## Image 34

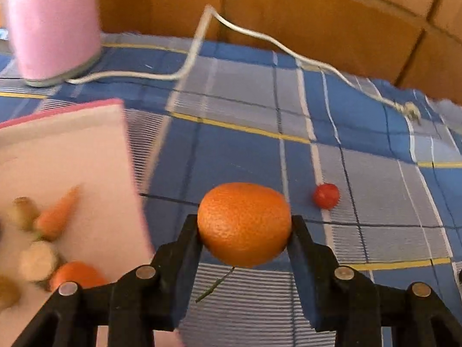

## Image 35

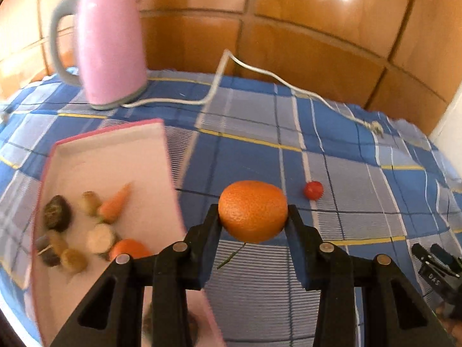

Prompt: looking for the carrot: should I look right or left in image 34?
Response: left

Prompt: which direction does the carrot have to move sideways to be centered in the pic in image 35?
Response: right

